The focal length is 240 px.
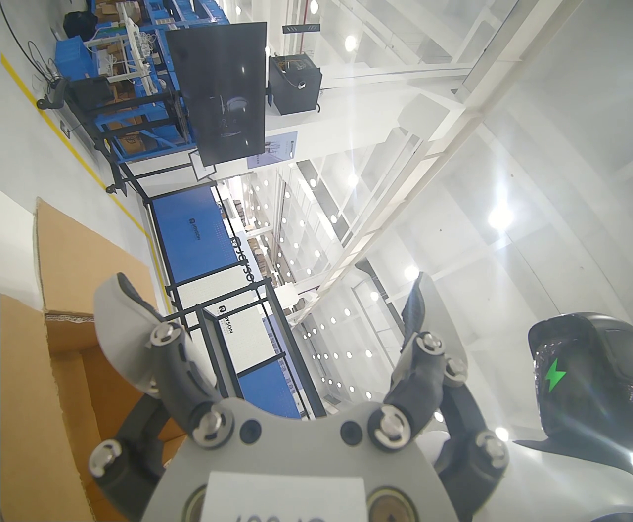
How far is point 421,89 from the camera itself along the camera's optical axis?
362.5 centimetres

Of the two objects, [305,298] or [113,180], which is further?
[305,298]

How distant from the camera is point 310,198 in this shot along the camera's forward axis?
5.71 m

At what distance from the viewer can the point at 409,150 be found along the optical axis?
4.49 meters

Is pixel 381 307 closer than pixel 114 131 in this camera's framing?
No

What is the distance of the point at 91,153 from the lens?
2.25 m

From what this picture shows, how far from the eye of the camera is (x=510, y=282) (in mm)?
4022

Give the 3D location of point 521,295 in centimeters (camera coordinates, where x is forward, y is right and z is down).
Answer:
(392.5, 381.8, 52.3)

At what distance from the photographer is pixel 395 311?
18.488 feet

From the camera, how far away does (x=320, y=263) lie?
635.4cm

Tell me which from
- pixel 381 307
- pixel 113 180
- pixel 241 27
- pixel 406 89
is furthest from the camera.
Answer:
pixel 381 307

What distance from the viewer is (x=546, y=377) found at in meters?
0.39

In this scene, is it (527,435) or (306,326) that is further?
(306,326)

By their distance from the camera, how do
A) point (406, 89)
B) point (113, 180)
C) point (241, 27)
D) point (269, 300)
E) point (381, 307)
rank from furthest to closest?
point (381, 307)
point (406, 89)
point (113, 180)
point (241, 27)
point (269, 300)

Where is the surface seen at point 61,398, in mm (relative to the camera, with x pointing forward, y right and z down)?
(350, -393, 217)

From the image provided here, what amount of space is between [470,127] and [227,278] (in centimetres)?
499.4

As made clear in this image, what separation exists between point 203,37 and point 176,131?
1249mm

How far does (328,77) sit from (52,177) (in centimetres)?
345.1

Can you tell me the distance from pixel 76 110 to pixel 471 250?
5.85 m

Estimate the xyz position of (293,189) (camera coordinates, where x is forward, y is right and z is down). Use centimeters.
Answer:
(579.4, -23.3, -186.9)

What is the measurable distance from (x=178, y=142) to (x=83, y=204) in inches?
58.82

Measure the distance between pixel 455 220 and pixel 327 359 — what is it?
465.5cm

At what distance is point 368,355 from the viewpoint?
6259 millimetres
